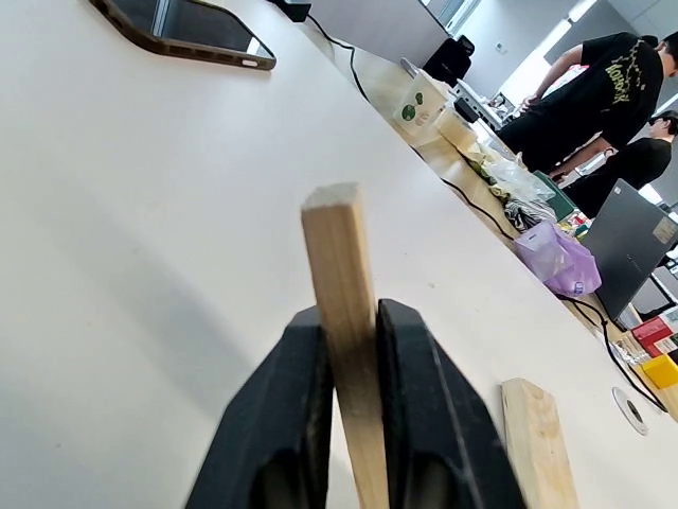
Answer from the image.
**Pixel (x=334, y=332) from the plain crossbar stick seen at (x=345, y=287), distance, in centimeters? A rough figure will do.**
1 centimeter.

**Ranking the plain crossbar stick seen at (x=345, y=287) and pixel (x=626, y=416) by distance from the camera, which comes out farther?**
Pixel (x=626, y=416).

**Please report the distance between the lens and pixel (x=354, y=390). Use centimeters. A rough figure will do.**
8 centimeters.

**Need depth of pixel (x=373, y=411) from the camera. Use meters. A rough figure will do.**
0.08 meters.

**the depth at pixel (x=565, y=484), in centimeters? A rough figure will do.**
20 centimeters.

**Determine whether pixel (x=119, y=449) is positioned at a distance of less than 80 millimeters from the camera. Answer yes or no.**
No.

